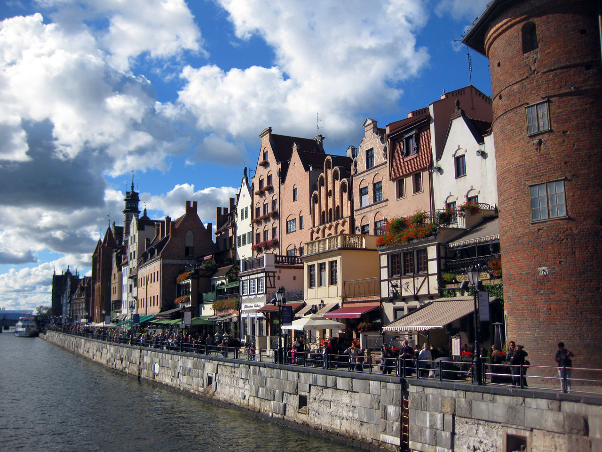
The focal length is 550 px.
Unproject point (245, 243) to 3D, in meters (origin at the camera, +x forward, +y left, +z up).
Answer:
(55.41, 5.57, -1.72)

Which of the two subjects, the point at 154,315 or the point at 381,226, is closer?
the point at 381,226

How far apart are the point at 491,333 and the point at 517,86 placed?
32.5 feet

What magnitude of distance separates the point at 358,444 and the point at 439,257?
10.8m

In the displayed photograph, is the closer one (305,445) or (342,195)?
(305,445)

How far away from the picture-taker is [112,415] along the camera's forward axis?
27.9 metres

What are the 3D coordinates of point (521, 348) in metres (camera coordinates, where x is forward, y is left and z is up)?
(16.58, -6.60, -3.65)

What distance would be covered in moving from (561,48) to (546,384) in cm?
1118

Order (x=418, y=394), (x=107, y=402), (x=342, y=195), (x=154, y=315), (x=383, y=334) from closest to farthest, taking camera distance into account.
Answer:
(x=418, y=394), (x=383, y=334), (x=107, y=402), (x=342, y=195), (x=154, y=315)

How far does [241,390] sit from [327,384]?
7.63 m

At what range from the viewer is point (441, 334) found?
25.7 meters

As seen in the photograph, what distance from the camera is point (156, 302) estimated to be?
228 ft

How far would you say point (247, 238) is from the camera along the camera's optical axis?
5484 centimetres

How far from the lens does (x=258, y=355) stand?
27.5m

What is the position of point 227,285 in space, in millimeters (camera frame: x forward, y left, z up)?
(51281, 6764, -5459)

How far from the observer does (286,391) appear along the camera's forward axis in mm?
23438

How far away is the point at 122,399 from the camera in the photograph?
3306cm

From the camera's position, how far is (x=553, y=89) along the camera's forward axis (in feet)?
62.2

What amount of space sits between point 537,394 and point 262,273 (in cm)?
3118

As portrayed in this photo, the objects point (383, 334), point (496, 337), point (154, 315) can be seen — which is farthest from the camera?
point (154, 315)

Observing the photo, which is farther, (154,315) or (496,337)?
(154,315)

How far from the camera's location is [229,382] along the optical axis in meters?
28.6

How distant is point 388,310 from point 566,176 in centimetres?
1353
